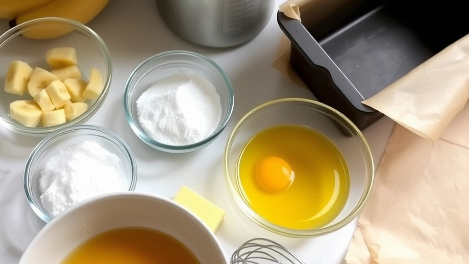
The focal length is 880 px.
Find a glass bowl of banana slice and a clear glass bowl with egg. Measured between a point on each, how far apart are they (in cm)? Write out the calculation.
Glass bowl of banana slice: pixel (45, 76), depth: about 78.8 cm
Clear glass bowl with egg: pixel (298, 167), depth: about 77.3 cm
Gap across the image: about 23.7 cm
Depth gap = 78.8 - 77.3 = 1.5 cm
Total distance = sqrt(gap across the image^2 + depth gap^2) = sqrt(23.7^2 + 1.5^2) = 23.7 cm
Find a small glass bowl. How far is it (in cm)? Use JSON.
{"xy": [320, 125], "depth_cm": 78.5}
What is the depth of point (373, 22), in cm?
86.1
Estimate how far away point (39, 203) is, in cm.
73.8
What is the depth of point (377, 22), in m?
0.861
